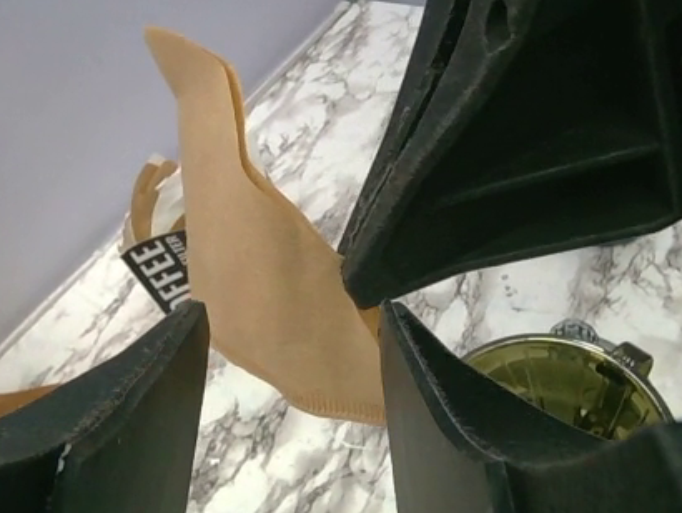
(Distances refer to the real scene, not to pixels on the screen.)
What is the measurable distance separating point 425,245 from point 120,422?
0.303 feet

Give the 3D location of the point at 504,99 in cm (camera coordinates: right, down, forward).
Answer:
(3.3, -3.2, 13.0)

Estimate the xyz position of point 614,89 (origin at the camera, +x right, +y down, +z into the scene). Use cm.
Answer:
(5.6, -3.4, 13.3)

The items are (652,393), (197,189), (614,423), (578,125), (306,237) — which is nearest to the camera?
(578,125)

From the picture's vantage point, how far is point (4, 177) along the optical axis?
0.657 metres

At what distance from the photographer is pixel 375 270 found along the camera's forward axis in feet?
0.532

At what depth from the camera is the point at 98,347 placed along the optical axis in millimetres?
670

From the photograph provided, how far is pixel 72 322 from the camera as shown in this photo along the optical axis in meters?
0.703

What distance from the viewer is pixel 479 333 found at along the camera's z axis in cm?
56.0

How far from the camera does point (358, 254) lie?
16.0 cm

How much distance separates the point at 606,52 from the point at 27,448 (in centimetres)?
12.0

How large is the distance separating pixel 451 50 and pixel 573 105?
0.028 meters

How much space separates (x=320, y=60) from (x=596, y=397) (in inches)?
27.23

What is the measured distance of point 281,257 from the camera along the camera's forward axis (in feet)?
0.571

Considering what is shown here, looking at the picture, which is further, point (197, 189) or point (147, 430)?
point (197, 189)

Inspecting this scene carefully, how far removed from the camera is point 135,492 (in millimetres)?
91

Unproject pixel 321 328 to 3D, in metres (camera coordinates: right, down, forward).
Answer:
(-0.005, 0.020, 0.180)

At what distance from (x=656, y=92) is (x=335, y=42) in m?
0.838

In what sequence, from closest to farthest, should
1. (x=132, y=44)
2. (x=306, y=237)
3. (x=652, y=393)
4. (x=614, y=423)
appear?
(x=306, y=237), (x=652, y=393), (x=614, y=423), (x=132, y=44)

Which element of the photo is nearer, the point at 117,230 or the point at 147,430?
the point at 147,430

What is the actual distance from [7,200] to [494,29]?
667mm

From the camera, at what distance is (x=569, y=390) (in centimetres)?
31.6

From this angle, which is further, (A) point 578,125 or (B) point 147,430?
(A) point 578,125
